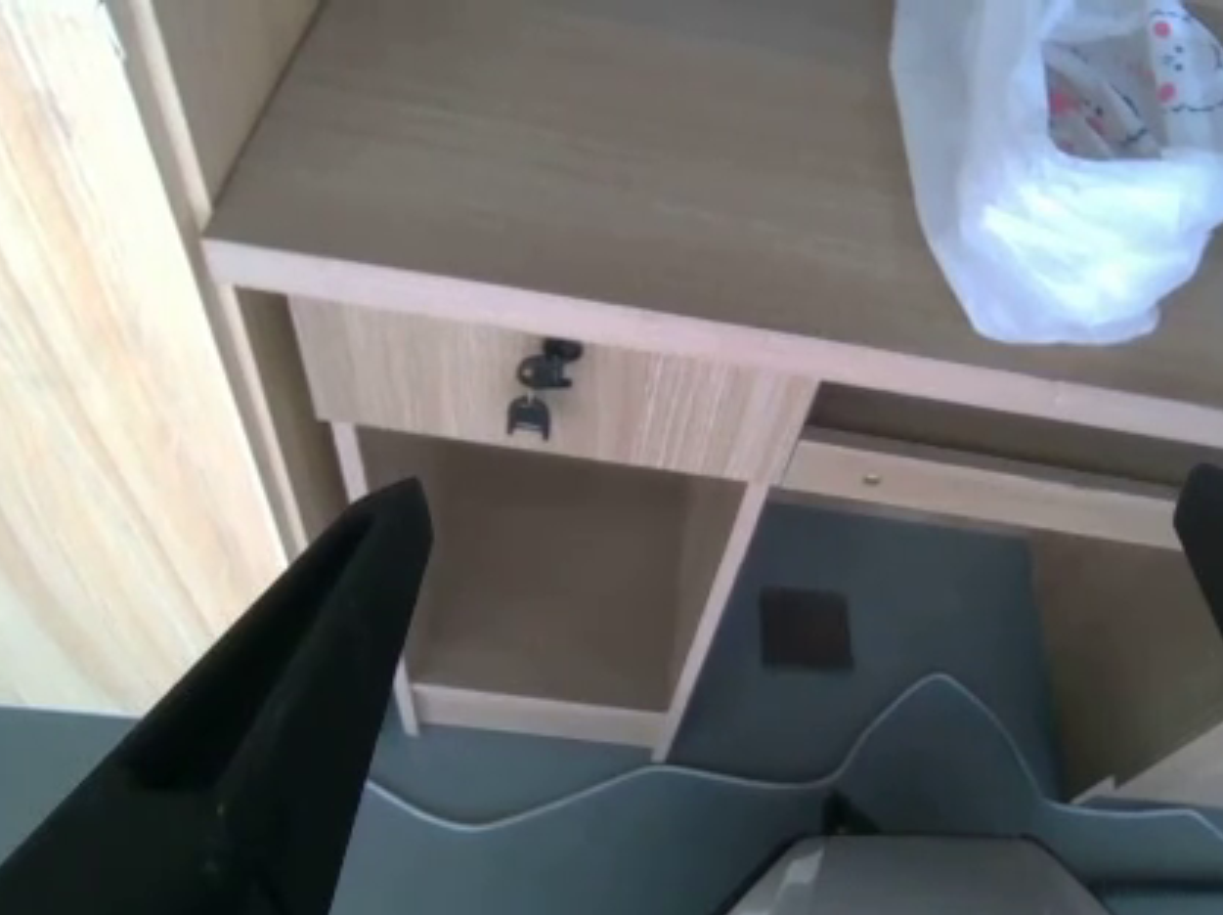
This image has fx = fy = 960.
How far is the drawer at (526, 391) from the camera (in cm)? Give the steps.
Physical size ≈ 26.8 cm
Edges: (307, 358), (797, 433)
Apparent size = √((797 - 307)² + (433 - 358)²) = 496 px
Distance = focal length · physical size / apparent size = 960 · 26.8 / 496 = 51.9 cm
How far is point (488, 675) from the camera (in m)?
0.890
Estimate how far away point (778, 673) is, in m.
1.058
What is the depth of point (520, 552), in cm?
96.2
